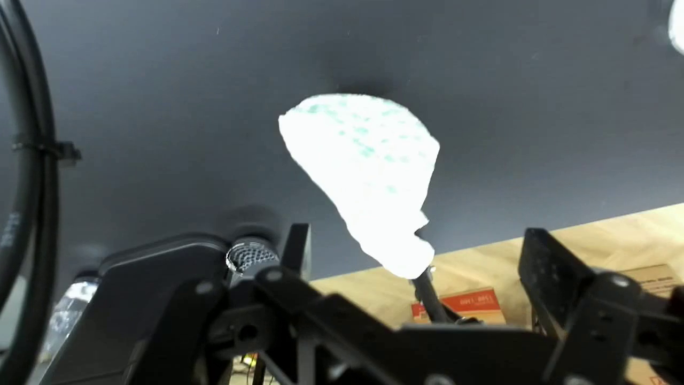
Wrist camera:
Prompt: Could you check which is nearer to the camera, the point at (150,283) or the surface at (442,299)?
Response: the point at (150,283)

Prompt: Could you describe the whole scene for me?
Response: A dark, flat surface fills most of the view, with a bright white object marked with pale green specks in the middle. Black gripper parts run along the bottom, and thick black cables hang down the left side near a black boxy object and a round metal mesh piece. Past the edge of the dark surface, there's a light wood surface with a red and brown box on it.

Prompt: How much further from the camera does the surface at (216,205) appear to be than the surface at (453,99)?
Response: 10.4cm

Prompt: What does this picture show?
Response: A robot's black gripper is over a dark surface, with a bright white, green-specked object lying in front of it.

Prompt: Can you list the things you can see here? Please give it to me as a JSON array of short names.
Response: ["white object with pale green specks", "dark tabletop", "black gripper parts", "black cables", "round metal mesh piece", "black boxy object", "clear shiny object", "red and brown box", "light wood surface"]

